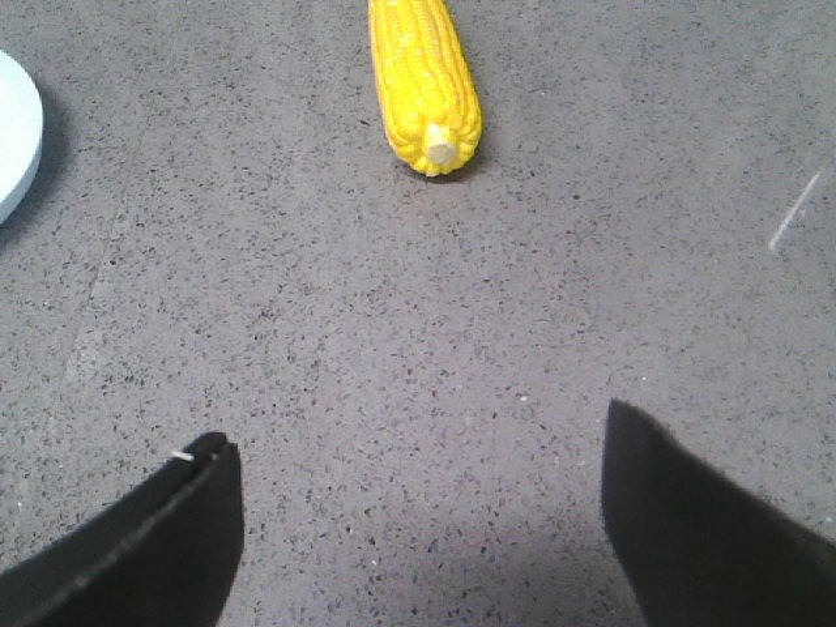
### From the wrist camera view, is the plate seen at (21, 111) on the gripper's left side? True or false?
True

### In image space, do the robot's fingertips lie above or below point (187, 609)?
Above

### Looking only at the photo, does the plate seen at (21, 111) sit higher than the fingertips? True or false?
True

